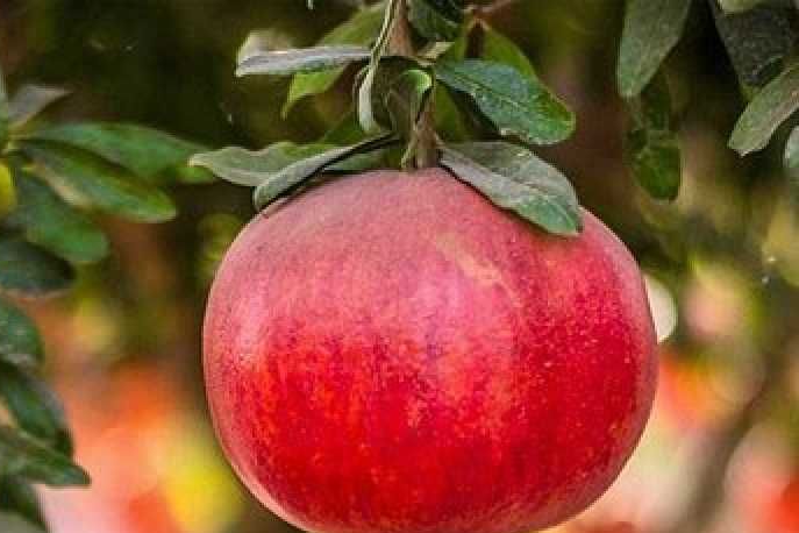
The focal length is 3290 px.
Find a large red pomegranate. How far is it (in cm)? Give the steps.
Location: (425, 378)
Edge pixels: (212, 291), (623, 459)
Apparent size = √((623 - 212)² + (459 - 291)²) = 444 px
Real size ≈ 9.0 cm
Depth = focal length × real size / apparent size = 3290 × 9.0 / 444 = 66.7 cm
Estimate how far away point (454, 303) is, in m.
0.656
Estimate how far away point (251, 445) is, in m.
0.679
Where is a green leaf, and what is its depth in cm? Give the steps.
Location: (127, 147)
Edge pixels: (36, 130), (197, 175)
Apparent size = √((197 - 36)² + (175 - 130)²) = 167 px
Real size ≈ 4.2 cm
Depth = focal length × real size / apparent size = 3290 × 4.2 / 167 = 82.7 cm
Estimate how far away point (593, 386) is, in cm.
66.9
